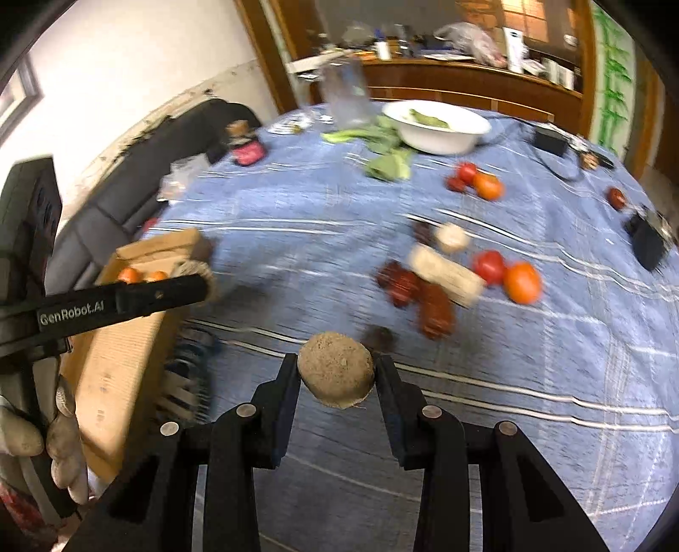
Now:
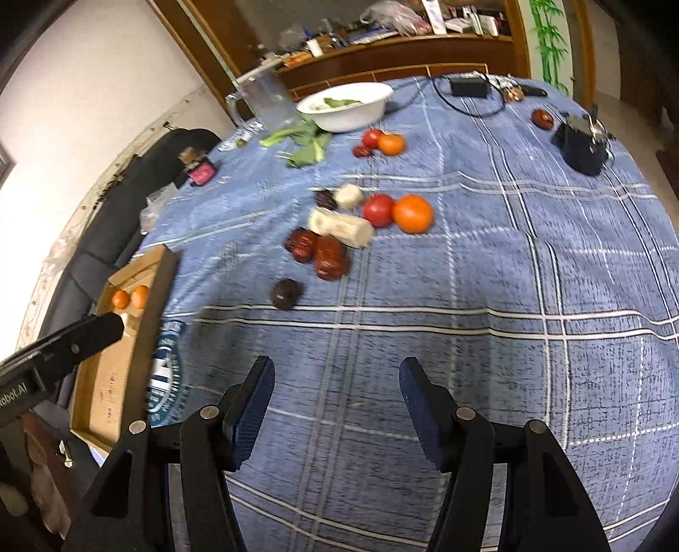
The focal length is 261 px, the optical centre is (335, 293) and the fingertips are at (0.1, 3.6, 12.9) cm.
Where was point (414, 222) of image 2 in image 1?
[525, 293]
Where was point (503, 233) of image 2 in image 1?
[594, 324]
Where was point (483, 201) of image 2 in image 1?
[573, 280]
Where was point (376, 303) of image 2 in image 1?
[478, 376]
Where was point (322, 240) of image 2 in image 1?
[431, 291]
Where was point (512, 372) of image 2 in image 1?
[578, 456]
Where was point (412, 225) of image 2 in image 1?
[521, 295]
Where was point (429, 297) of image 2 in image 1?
[527, 377]
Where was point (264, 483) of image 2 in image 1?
out of view
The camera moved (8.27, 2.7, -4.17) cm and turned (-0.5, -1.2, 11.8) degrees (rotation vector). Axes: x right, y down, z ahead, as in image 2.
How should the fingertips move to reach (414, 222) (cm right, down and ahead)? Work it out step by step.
Match in image 1: (525, 293)
Lens distortion: too large to triangulate
Estimated depth ≈ 20.0 cm
Right of the camera ≈ 6.5 cm
Down from the camera ≈ -5.7 cm
Offset = (right, down, depth) - fingertips = (6.5, -5.7, 20.0) - (0.1, 3.6, 12.9) = (6.4, -9.3, 7.1) cm
Between the fingers? no
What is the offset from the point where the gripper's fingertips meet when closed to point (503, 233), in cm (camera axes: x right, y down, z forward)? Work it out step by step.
Match in image 1: (594, 324)
Lens distortion: too large to triangulate
Estimated depth ≈ 16.5 cm
Right of the camera ≈ 12.8 cm
Down from the camera ≈ -4.6 cm
Offset = (right, down, depth) - fingertips = (12.8, -4.6, 16.5) - (0.1, 3.6, 12.9) = (12.7, -8.2, 3.6) cm
Between the fingers? no
